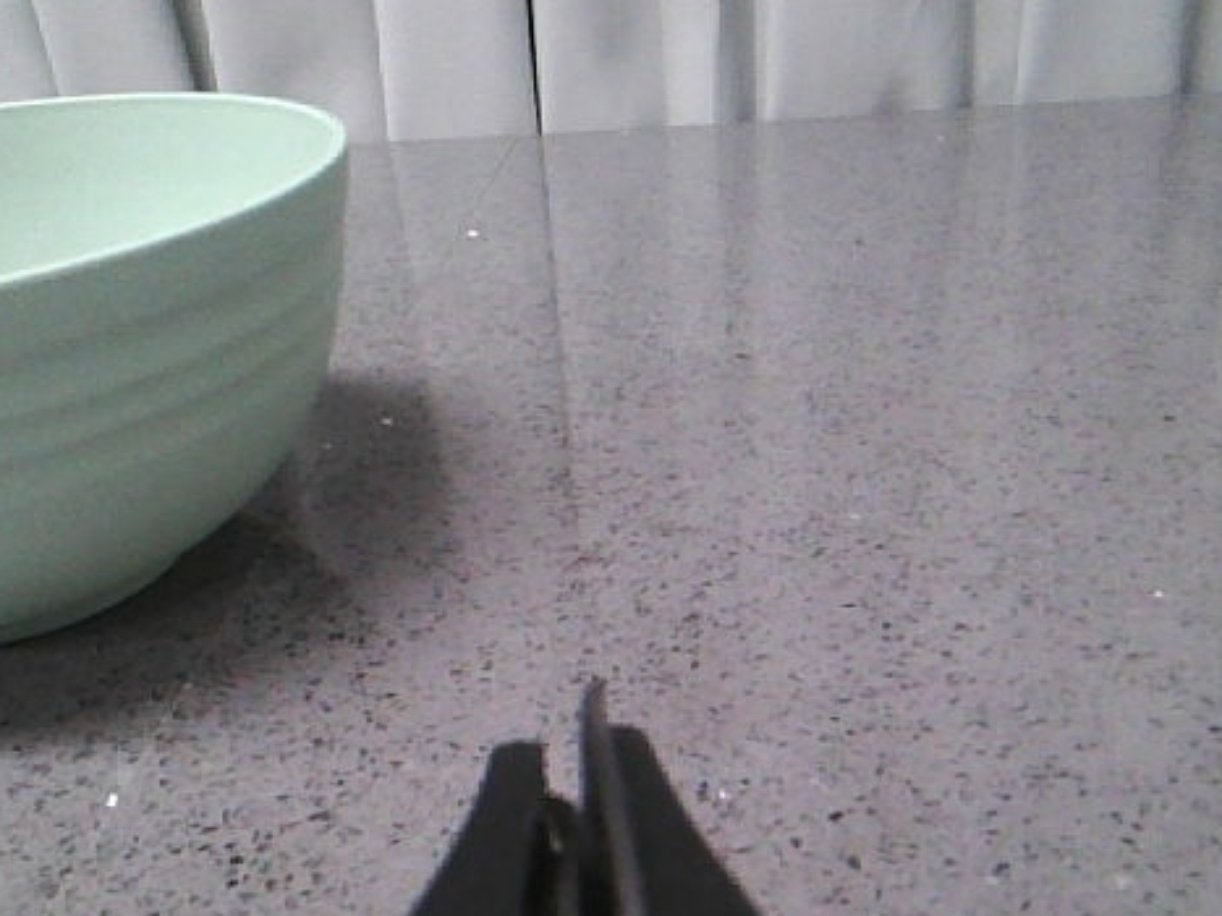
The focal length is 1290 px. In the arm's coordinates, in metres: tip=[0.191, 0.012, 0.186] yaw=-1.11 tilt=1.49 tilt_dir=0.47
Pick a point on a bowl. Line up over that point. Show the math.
Bowl: pixel (24, 331)
Going straight down, the gripper lands: below the image
Error right in the image ≈ -0.093 m
Error up in the image ≈ 0.123 m
Image right, in the arm's axes = (cos(yaw), sin(yaw)) = (cos(-1.11), sin(-1.11)) = (0.445, -0.896)
Image up, in the arm's axes = (-sin(yaw), cos(yaw)) = (0.896, 0.445)
Move = error right × image right + error up × image up = -0.093 × (0.445, -0.896) + 0.123 × (0.896, 0.445) = (0.069, 0.138) m
Goal = tip + move = (0.191, 0.012) + (0.069, 0.138) = (0.260, 0.150) m
Distance to move = √(0.069² + 0.138²) = 0.154 m
Lined up already (within 0.02 m)? 0.154 ≥ 0.02, so no
